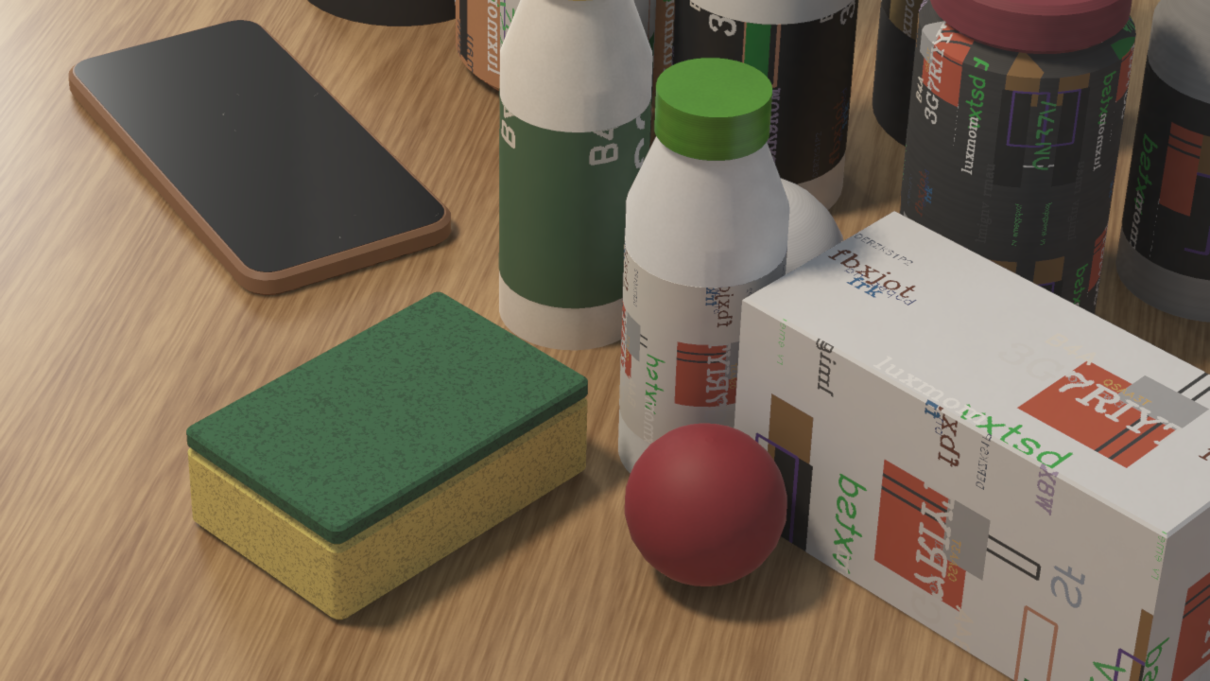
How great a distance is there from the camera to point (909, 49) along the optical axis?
37.05 inches

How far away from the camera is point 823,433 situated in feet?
2.506

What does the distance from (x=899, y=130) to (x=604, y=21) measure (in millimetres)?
180

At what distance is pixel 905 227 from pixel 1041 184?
1.88 inches

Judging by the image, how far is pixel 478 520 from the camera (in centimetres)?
78.7

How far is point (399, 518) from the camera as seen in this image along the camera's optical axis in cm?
76.0

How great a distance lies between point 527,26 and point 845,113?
5.56 inches

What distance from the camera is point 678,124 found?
75.0cm

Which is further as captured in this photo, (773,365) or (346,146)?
(346,146)

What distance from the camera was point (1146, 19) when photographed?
1034 millimetres

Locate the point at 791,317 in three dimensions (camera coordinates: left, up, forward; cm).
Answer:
(-4.8, 0.6, 75.8)

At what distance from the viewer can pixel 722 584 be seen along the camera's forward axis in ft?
2.520

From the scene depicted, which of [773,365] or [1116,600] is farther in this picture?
[773,365]

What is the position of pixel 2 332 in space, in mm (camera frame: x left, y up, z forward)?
(177, 2, 864)

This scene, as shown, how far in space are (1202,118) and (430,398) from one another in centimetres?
24.0

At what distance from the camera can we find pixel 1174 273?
34.57 inches
